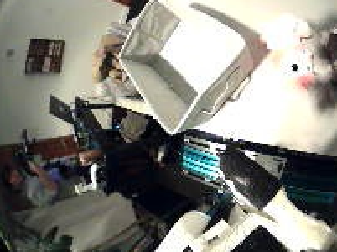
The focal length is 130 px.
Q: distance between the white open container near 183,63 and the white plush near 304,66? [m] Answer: 0.354 m
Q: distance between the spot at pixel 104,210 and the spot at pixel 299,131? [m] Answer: 2.599 m
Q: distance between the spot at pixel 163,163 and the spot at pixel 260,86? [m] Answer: 1.156 m
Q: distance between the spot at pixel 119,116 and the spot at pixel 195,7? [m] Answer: 2.397 m
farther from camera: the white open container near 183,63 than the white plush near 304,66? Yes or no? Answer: Yes
